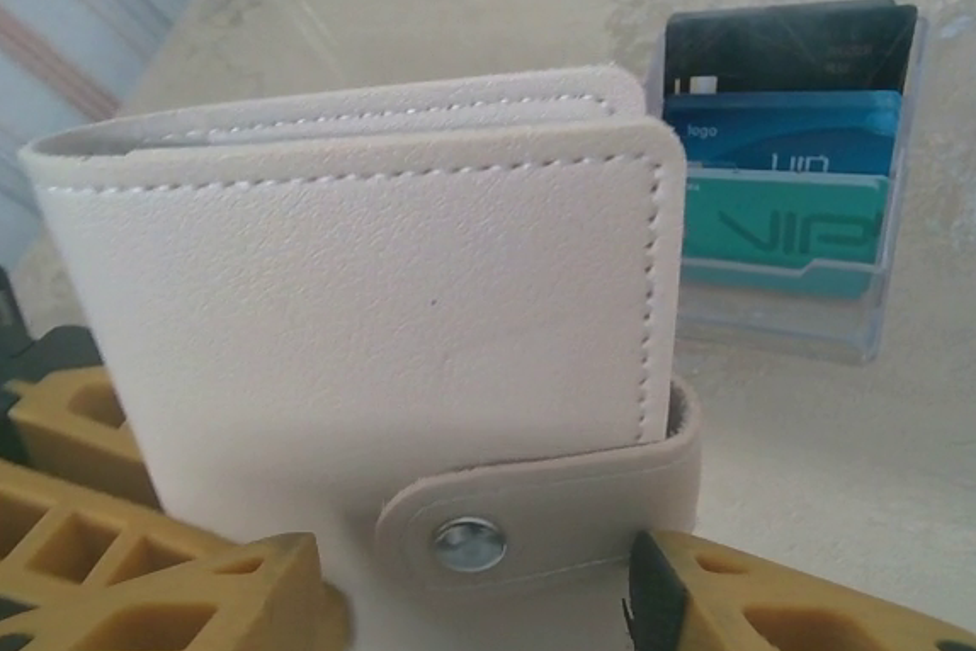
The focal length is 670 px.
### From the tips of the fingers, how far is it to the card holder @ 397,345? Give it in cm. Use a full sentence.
Measured at the fingertips, my distance to the card holder @ 397,345 is 3.5 centimeters.

